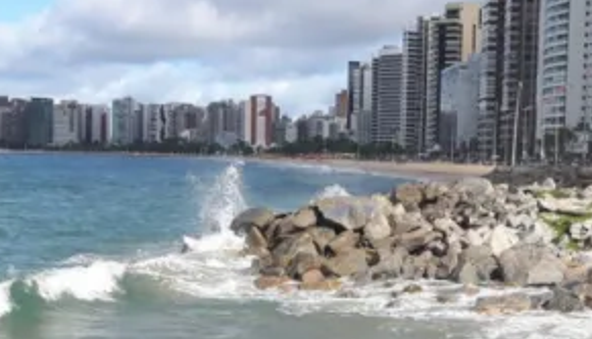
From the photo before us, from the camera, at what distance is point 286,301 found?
927 inches

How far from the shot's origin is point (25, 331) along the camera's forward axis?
1984 centimetres

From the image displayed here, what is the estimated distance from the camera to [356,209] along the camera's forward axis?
105 ft

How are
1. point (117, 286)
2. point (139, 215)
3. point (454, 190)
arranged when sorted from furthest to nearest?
point (139, 215) → point (454, 190) → point (117, 286)

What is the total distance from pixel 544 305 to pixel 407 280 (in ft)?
17.8

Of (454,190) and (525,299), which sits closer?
(525,299)

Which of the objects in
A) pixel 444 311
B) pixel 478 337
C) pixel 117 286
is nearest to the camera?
pixel 478 337

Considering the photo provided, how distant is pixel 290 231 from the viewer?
106ft

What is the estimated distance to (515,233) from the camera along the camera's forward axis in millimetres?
29899

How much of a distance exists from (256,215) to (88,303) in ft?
46.5

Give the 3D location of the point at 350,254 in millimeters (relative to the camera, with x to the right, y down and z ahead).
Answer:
(1285, 2009, 28192)

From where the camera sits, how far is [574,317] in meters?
20.3

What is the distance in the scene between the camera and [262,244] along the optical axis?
108 feet

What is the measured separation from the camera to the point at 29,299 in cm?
2328

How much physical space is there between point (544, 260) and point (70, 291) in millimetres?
9928

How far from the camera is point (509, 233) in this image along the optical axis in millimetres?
29372

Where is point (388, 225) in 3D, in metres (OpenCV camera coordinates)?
(2.45, 1.48, 31.24)

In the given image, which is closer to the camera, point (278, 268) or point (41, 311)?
point (41, 311)

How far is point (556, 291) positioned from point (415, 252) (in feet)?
24.9

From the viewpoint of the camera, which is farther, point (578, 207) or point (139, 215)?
point (139, 215)

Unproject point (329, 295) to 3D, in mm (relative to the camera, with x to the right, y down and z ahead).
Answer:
(692, 2569, 24341)

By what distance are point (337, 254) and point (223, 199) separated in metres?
44.5

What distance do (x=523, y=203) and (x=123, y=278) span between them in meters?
13.9
